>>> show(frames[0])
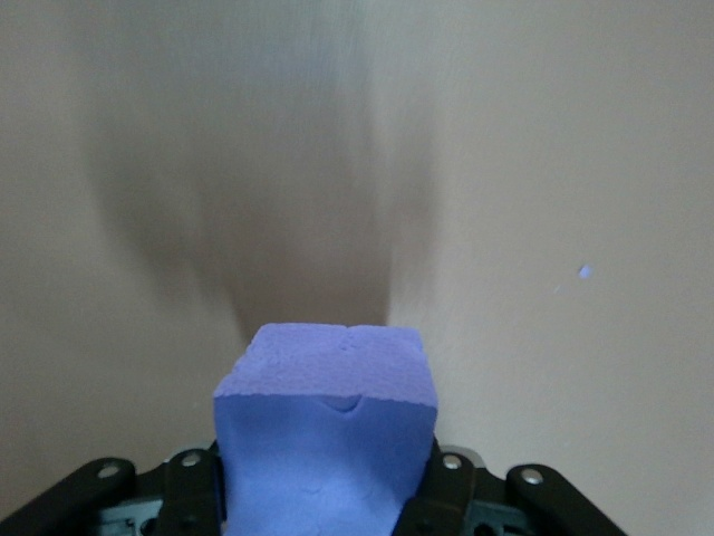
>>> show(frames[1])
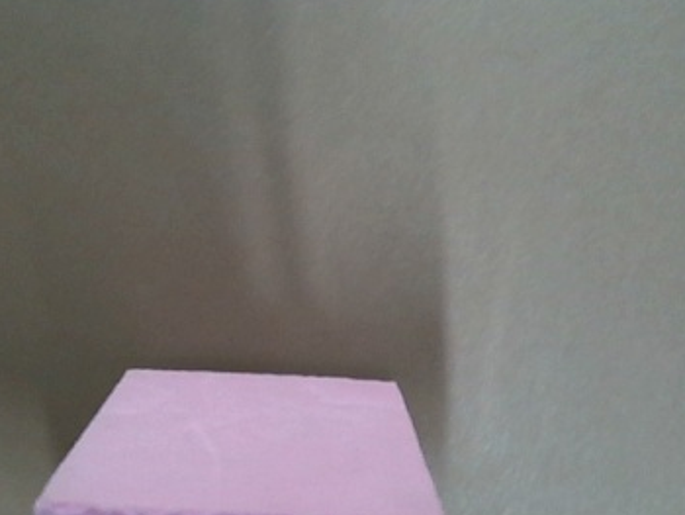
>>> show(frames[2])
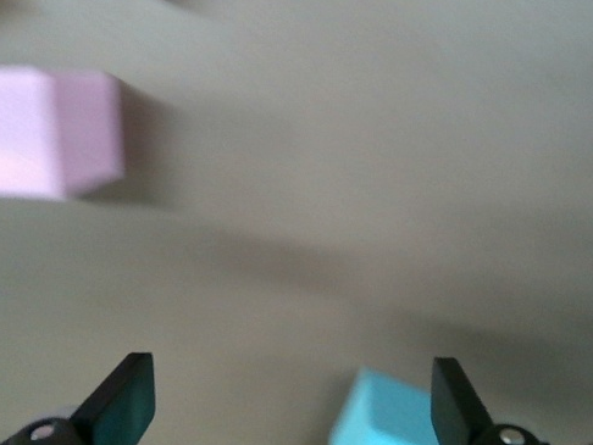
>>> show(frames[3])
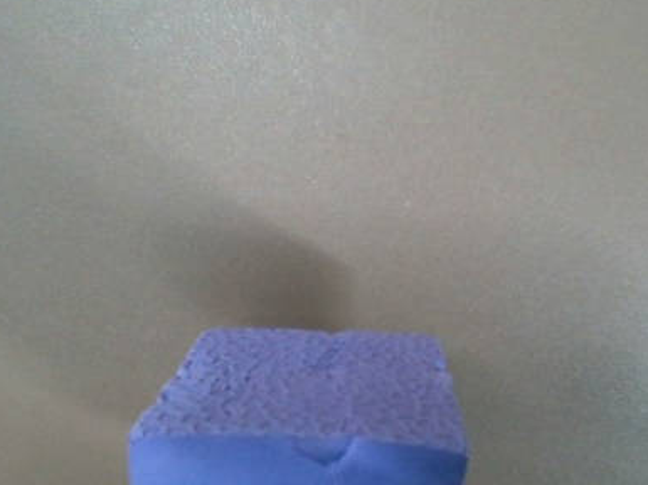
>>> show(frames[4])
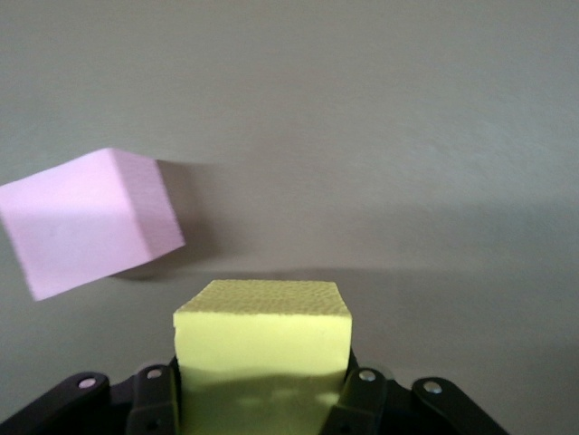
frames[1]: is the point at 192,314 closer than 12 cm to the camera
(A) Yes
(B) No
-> (B)
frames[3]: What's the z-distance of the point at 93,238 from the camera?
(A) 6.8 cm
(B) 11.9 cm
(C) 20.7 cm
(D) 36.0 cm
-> (C)
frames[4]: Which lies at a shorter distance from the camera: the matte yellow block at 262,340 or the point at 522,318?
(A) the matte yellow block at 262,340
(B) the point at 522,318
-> (A)
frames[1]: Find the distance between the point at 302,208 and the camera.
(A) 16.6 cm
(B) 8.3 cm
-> (A)
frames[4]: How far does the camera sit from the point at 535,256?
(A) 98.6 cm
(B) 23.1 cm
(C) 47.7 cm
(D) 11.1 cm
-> (B)
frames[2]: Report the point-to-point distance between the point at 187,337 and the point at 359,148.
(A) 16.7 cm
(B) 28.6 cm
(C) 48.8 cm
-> (A)
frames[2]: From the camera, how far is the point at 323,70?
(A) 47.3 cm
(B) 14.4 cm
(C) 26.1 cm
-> (C)
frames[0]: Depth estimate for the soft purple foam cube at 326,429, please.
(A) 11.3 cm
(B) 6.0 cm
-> (A)
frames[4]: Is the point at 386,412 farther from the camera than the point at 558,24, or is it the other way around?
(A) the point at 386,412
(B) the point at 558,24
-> (B)
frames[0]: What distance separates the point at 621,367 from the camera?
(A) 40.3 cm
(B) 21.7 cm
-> (B)
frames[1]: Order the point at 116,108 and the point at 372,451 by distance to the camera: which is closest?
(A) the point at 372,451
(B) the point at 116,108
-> (A)
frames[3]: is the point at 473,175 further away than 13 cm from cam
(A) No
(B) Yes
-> (B)
